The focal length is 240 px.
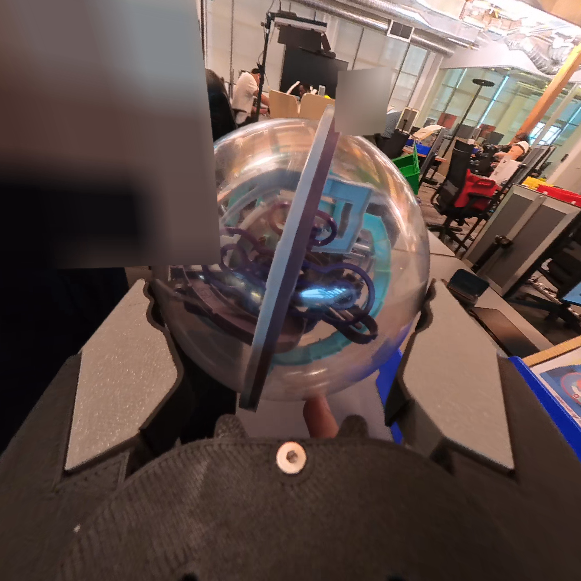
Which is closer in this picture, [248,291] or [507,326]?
[248,291]

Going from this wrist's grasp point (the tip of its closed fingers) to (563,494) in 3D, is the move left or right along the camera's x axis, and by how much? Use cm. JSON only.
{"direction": "right", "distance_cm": 5.4}

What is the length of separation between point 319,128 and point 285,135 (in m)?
0.026

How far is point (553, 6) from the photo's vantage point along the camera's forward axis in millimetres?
3456

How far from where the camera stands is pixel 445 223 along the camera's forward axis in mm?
2924

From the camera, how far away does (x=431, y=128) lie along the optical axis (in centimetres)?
418.6

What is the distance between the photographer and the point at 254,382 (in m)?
0.089

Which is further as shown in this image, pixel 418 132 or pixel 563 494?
pixel 418 132

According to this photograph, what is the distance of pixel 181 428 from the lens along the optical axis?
68mm

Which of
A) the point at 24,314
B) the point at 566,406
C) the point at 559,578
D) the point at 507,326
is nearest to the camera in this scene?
the point at 559,578

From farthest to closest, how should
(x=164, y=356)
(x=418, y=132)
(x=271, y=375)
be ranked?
1. (x=418, y=132)
2. (x=271, y=375)
3. (x=164, y=356)

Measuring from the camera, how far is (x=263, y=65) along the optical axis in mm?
1564

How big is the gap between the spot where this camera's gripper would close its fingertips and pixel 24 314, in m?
0.209

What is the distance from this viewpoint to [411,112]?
3736 mm

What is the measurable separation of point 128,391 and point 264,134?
4.46 inches

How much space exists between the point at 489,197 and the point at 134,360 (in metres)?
3.190

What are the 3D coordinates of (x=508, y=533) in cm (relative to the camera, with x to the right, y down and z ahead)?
(3.9, 4.3, 4.3)

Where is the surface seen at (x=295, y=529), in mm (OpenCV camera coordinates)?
(1, 40, 41)

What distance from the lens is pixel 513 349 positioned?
560 mm

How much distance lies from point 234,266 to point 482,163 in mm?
3769

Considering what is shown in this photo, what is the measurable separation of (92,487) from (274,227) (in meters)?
0.087

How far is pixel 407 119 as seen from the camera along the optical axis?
376.6cm

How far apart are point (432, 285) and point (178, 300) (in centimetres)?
11.5

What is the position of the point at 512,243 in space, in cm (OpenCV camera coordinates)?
(72.4, -15.4, 79.6)

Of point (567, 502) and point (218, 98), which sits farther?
point (218, 98)

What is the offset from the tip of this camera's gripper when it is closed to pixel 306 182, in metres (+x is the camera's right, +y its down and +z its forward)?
(0.006, -0.022, -0.071)

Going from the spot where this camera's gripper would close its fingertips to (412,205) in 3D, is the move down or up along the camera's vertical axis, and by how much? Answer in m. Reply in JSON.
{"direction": "up", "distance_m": 0.025}
